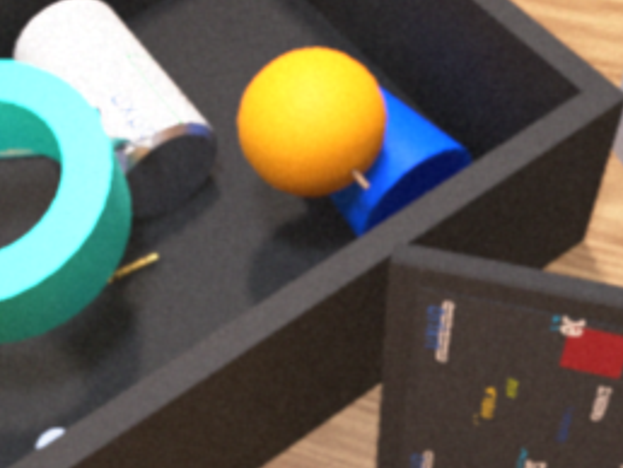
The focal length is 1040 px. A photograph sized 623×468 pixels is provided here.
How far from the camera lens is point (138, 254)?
555 millimetres

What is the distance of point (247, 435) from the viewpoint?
456 mm

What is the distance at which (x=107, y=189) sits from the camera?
42.4 centimetres

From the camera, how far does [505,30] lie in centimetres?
47.2

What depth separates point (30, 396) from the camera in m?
0.516

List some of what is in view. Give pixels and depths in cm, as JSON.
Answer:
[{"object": "can", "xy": [124, 100], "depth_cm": 52.6}]
